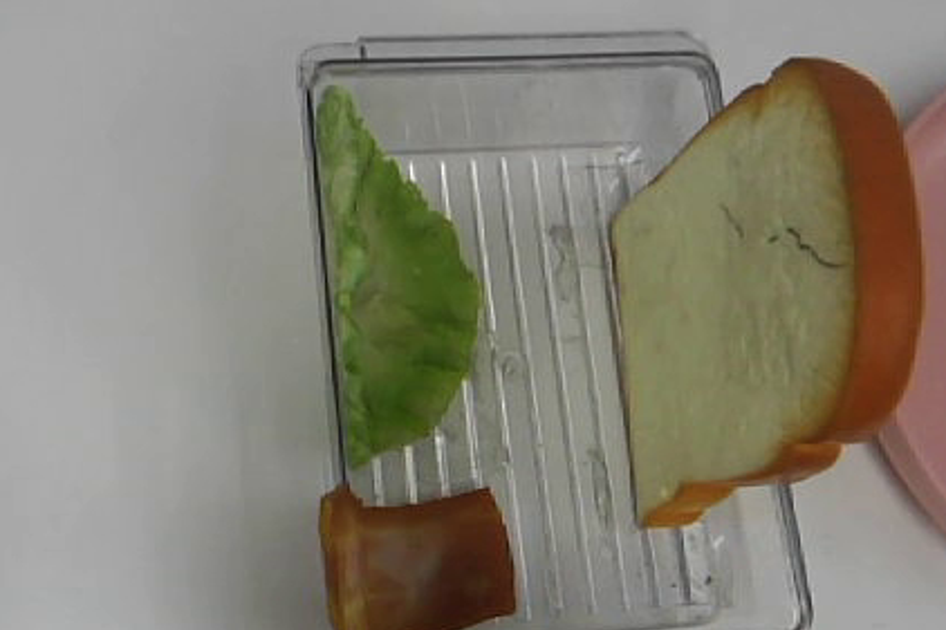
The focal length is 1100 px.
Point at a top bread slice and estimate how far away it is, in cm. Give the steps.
Location: (767, 252)
Endpoints: (749, 88), (788, 481)
Apparent size = √((788 − 749)² + (481 − 88)²) = 395 px
Actual size ≈ 10.5 cm
Distance = focal length × actual size ÷ apparent size = 1100 × 10.5 ÷ 395 = 29.2 cm
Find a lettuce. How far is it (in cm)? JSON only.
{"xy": [402, 285], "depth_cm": 37.2}
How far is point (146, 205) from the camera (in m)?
0.372
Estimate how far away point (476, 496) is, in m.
0.362
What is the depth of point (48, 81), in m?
0.377
